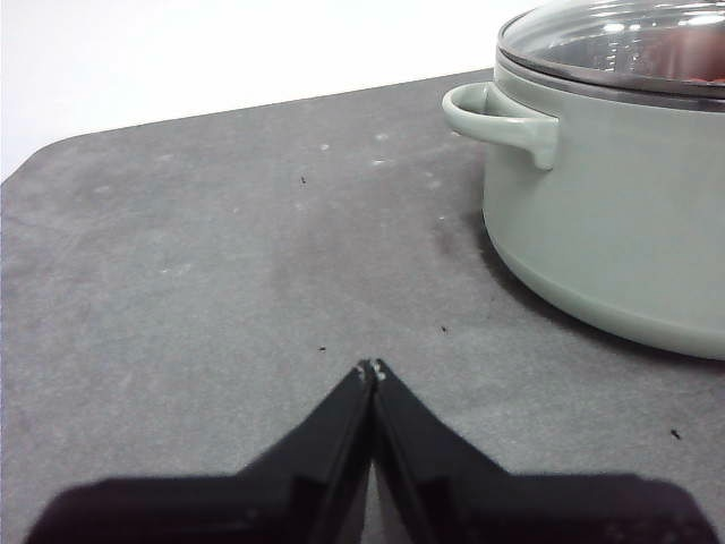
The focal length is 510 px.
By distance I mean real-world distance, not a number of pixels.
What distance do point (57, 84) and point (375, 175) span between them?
1.543 ft

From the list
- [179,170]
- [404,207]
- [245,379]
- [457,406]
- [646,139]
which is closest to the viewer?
[646,139]

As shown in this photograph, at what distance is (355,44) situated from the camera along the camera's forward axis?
28.44 inches

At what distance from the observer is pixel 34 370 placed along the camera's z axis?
316 mm

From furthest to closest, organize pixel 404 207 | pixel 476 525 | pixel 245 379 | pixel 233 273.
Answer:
pixel 404 207 > pixel 233 273 > pixel 245 379 > pixel 476 525

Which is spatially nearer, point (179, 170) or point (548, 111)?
point (548, 111)

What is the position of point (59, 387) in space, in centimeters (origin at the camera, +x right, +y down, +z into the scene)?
(-18.2, 6.7, 30.2)

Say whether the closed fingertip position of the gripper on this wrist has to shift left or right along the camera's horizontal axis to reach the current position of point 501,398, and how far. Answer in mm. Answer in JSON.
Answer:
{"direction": "right", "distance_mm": 66}

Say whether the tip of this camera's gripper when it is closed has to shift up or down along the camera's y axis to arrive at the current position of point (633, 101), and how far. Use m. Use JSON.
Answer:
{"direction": "up", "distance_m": 0.094}

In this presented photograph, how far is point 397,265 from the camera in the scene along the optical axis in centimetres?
36.7

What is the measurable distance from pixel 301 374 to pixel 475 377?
0.313 feet

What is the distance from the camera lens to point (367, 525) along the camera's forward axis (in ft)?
0.706

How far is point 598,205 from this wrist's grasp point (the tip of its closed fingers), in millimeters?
154

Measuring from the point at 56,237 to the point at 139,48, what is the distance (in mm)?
334

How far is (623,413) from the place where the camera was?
0.797 feet

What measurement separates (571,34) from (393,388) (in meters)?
0.318

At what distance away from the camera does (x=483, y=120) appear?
239 millimetres

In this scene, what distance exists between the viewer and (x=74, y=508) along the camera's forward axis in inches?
2.09

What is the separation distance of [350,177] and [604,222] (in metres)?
0.302

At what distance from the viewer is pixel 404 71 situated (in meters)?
0.759

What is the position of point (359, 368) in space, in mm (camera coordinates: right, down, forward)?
(-3, 23, 123)

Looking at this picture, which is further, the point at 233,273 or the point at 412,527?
the point at 233,273

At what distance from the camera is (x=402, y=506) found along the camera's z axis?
84mm

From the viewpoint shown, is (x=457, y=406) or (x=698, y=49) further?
(x=698, y=49)

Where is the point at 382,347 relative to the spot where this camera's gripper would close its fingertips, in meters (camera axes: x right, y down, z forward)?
(0.007, 0.017, 0.168)

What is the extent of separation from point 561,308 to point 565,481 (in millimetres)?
241

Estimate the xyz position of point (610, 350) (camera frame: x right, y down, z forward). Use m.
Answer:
(0.128, 0.042, 0.276)
